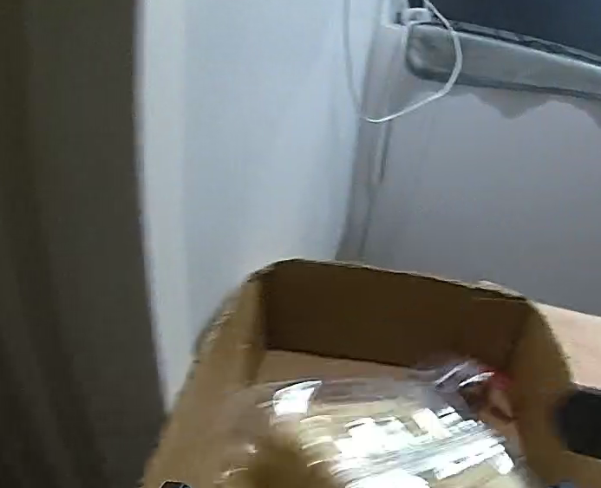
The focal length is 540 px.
How far away does the point at (279, 304) sit from the point where this was shot? (in mm)
307 mm
Give the depth of the point at (139, 435) relative to the camera. (in mm)
193 mm
I'd like the distance from the camera to the point at (548, 101). (in mm)
697 mm
Along the viewing direction, how far away is the point at (598, 207)? (in mm)
728 mm
